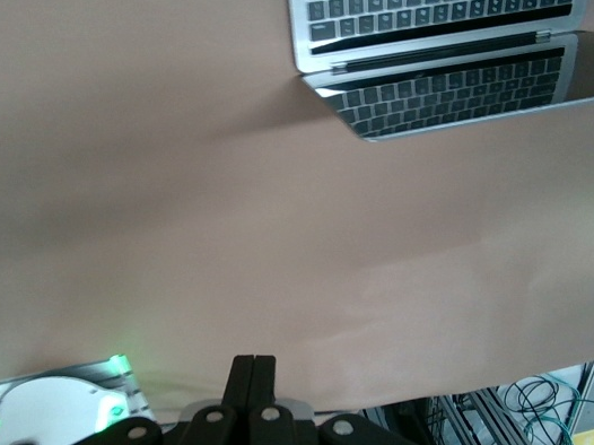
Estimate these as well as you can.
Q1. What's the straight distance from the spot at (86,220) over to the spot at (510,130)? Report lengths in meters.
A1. 0.497 m.

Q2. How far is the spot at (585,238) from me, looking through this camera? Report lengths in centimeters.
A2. 63.7 cm.

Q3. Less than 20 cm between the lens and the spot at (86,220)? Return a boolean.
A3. False

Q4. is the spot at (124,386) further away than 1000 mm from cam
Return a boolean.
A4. False

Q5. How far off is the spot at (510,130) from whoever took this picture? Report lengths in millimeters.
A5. 519 mm.

